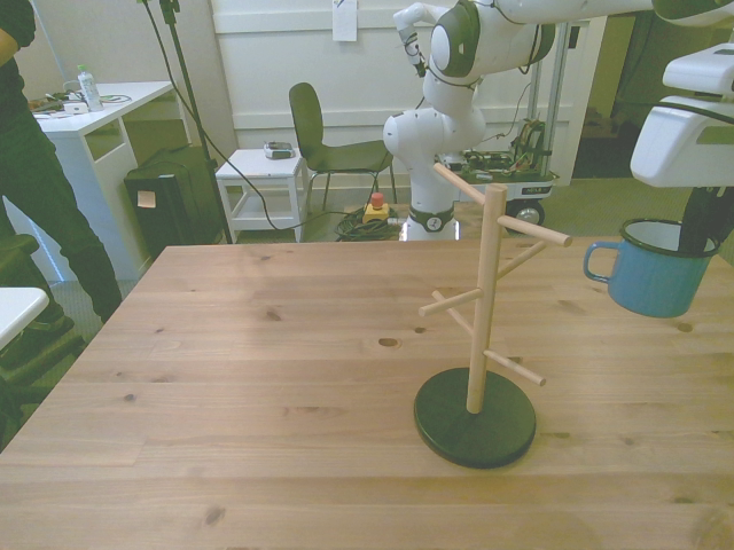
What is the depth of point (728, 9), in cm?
38.4
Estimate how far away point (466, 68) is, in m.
0.744
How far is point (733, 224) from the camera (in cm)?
44.3
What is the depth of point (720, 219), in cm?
44.1
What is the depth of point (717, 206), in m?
0.430
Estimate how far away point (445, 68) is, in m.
0.755
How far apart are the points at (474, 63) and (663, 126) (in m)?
0.427
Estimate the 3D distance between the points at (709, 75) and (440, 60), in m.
0.472
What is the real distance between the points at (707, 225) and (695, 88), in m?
0.142
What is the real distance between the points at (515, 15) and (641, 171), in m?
0.376
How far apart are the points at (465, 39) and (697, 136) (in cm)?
43.4
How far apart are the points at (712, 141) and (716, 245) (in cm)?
12.2
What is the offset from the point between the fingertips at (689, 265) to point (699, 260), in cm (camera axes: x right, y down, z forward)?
-0.2, -0.4, -1.5
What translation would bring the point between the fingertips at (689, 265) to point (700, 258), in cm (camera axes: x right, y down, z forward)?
-0.2, -0.7, -1.7
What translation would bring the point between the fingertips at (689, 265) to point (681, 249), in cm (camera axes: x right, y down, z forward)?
-1.2, -1.7, -0.4
